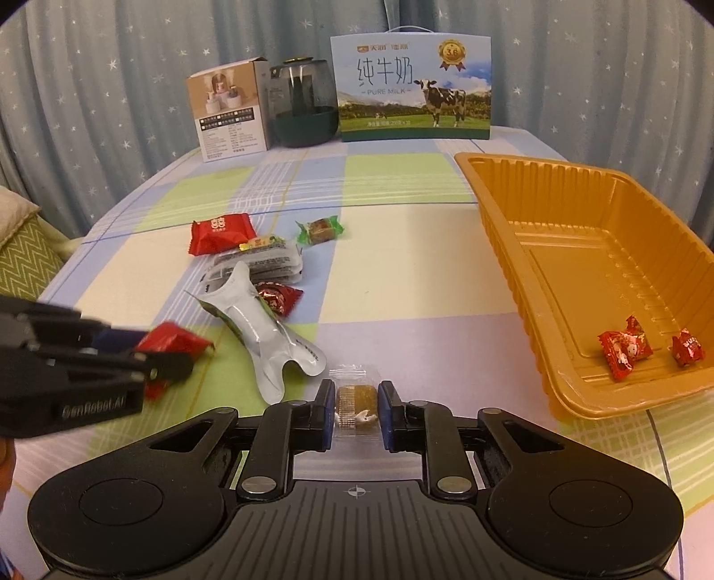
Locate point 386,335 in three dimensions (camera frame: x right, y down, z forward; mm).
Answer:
(20, 17, 219)

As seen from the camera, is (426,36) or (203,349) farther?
(426,36)

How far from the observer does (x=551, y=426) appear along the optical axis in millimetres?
156

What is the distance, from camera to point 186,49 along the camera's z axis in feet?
1.849

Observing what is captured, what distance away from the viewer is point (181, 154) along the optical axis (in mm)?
784

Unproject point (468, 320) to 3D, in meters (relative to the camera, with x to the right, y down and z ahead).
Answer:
(0.077, 0.008, 0.222)

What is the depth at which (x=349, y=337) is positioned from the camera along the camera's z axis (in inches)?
8.67

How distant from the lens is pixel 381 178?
40.3 cm

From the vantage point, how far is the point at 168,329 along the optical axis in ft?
0.640

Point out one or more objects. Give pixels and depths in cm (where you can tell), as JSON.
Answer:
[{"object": "orange tray", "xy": [513, 213], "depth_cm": 30.2}, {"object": "dark glass jar", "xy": [305, 107]}, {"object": "milk carton box", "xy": [410, 89], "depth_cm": 47.9}, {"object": "small clear-wrapped brown candy", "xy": [354, 401]}, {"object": "small product box", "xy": [227, 114], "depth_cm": 50.9}, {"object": "small red foil sweet", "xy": [276, 297], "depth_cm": 23.9}]

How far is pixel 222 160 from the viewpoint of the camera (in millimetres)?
558

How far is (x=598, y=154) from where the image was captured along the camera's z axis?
702mm

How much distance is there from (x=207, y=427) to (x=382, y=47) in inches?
23.21

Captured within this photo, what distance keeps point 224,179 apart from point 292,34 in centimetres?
49.1

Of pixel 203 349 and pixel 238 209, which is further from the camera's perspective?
pixel 238 209

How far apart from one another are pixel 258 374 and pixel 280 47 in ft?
2.630

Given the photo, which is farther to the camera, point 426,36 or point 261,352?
point 426,36

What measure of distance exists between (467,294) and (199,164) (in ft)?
1.898
